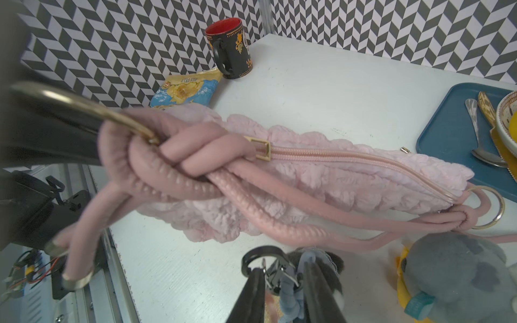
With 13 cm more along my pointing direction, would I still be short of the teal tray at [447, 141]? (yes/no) yes
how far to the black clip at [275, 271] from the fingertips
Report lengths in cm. ~0.3 cm
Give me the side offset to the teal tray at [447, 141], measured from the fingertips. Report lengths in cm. right by 29.0 cm
